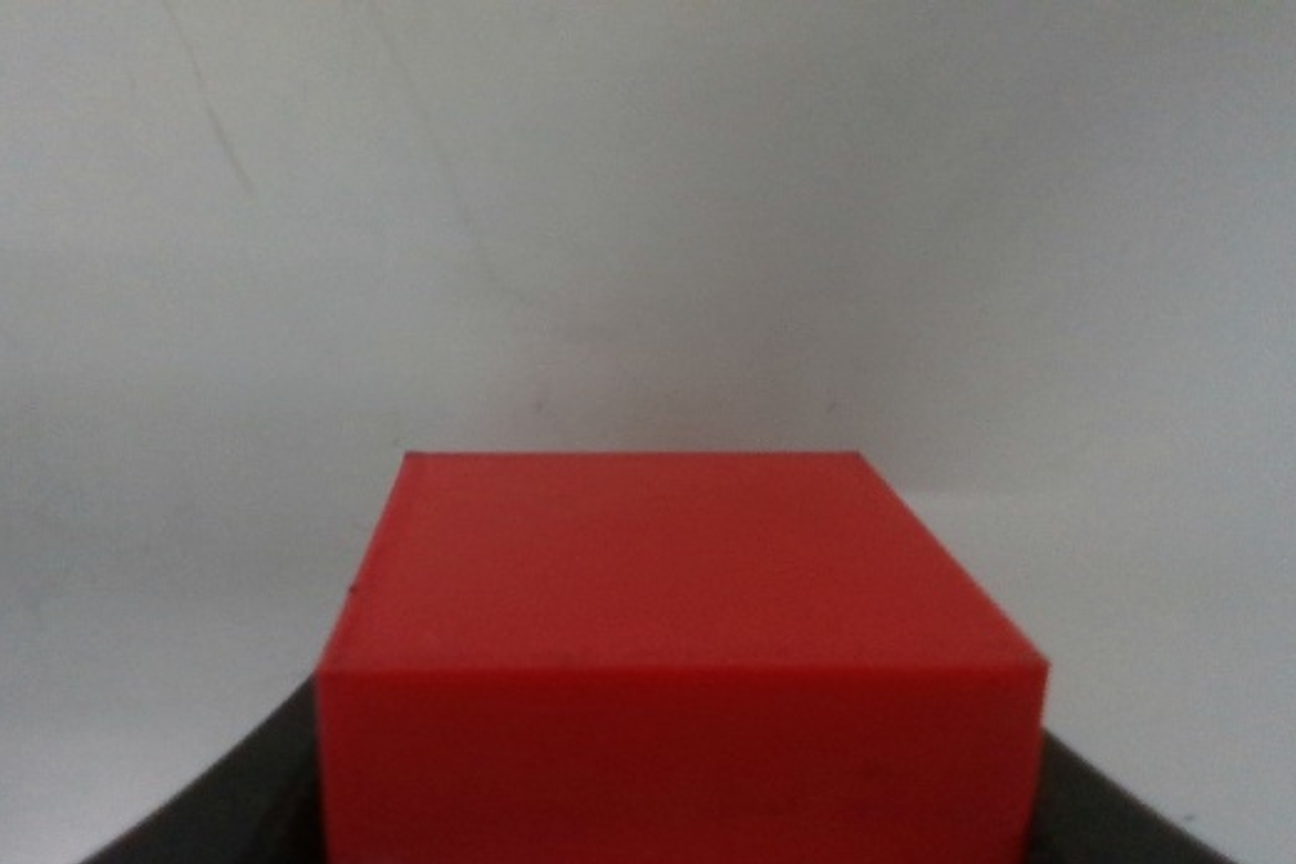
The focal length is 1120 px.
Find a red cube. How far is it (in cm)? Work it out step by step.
Location: (684, 686)
Endpoints: (319, 674), (1044, 674)
Apparent size = 1044 − 319 = 725 px
Actual size ≈ 5.3 cm
Distance from the camera = focal length × actual size ÷ apparent size = 1120 × 5.3 ÷ 725 = 8.2 cm
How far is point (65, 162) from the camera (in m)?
0.149
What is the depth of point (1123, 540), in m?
0.166
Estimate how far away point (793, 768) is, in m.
0.082
